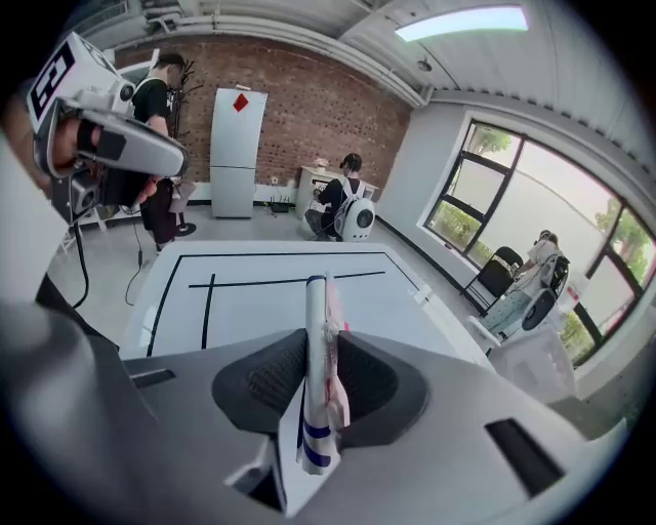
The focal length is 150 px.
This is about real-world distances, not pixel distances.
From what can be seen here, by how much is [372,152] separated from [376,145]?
6.31 inches

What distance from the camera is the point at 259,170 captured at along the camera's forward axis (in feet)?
7.005

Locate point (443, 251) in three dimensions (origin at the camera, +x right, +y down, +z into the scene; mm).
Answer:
(1948, -72, 2191)

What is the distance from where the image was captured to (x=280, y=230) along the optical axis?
2028mm

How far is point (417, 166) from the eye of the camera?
2.412 metres

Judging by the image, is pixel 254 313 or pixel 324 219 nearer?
pixel 254 313

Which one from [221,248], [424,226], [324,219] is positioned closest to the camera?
[221,248]

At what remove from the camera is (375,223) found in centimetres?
323.1

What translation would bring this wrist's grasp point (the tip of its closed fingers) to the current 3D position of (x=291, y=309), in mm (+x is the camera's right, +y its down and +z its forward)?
(-45, 30, 128)

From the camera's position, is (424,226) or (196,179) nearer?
(196,179)

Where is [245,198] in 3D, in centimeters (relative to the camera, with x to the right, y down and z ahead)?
(-100.4, -73.5, 179.3)

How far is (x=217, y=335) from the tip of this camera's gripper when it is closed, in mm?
157

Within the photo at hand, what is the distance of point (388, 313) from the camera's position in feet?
0.910

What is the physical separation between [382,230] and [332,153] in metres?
1.712

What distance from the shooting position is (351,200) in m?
1.371

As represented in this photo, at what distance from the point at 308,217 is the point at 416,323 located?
1709mm

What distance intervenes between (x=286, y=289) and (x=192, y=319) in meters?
0.154

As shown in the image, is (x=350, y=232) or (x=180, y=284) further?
(x=350, y=232)

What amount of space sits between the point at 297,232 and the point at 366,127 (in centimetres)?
220.6

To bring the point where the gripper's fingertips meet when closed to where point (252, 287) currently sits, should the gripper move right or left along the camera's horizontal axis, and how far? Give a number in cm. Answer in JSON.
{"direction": "left", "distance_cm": 11.4}

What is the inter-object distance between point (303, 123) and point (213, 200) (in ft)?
5.561

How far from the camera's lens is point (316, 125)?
197.4 centimetres

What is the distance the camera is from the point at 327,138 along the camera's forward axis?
2.167 metres

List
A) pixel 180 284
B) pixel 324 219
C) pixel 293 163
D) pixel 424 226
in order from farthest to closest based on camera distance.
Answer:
1. pixel 424 226
2. pixel 293 163
3. pixel 324 219
4. pixel 180 284

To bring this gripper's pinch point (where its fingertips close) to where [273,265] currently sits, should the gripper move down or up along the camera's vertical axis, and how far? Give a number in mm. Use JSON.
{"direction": "up", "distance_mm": 35}

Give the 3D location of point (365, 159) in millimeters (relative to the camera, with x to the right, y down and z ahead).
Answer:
(773, -1825, 2614)

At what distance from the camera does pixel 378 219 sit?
340.3 cm
